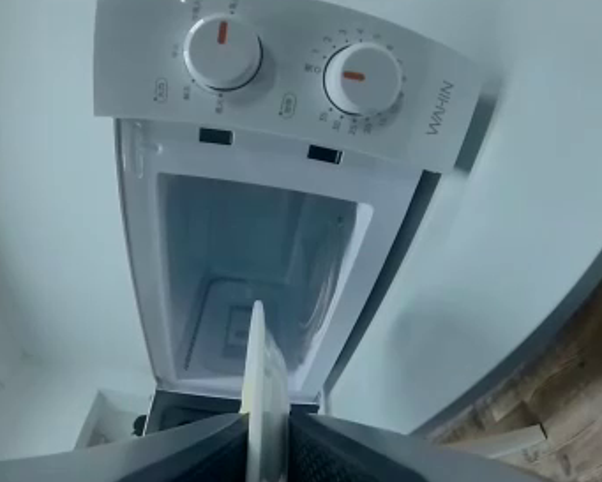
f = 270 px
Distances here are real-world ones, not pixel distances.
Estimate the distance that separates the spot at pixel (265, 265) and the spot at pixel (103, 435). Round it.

302cm

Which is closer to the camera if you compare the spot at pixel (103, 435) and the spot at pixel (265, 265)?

the spot at pixel (265, 265)

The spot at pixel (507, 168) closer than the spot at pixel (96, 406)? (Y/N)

Y

